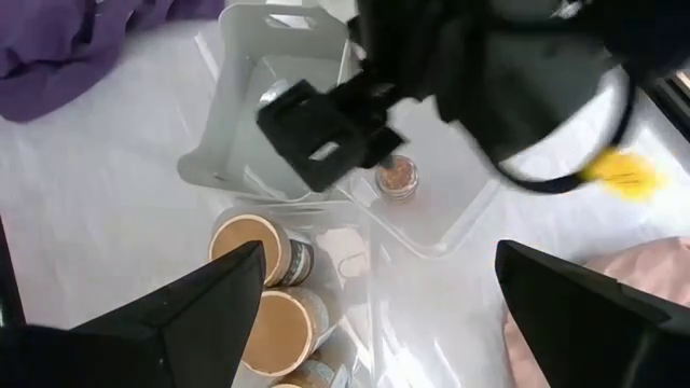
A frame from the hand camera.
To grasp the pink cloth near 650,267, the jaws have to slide right.
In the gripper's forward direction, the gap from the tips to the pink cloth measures six inches.
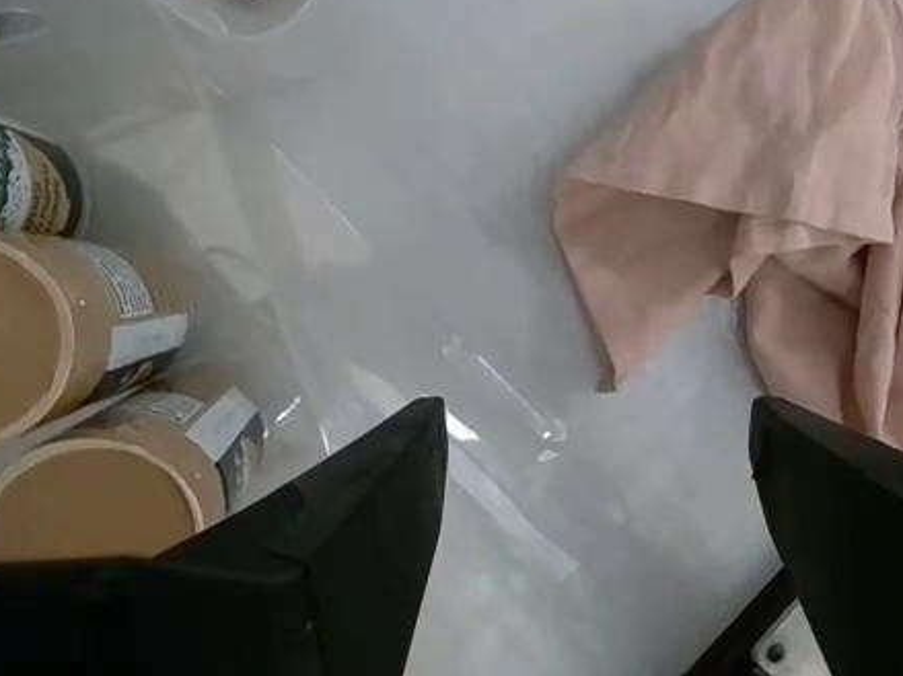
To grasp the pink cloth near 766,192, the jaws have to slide right.
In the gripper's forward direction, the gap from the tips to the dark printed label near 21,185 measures five inches.
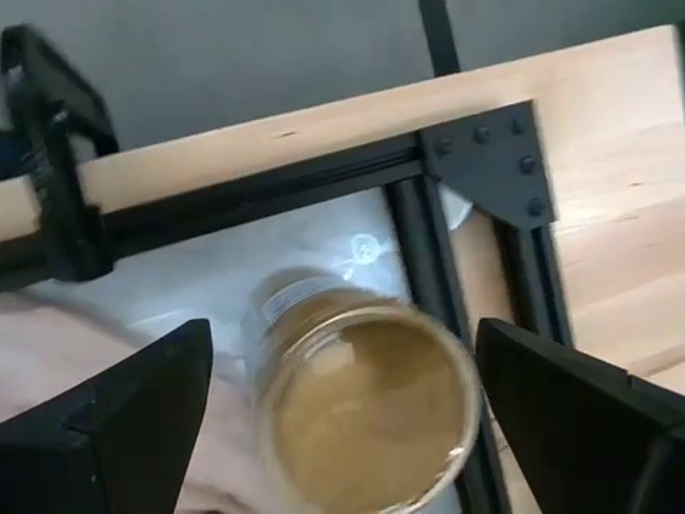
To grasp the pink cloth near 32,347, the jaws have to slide left.
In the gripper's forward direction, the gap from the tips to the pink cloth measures three inches.
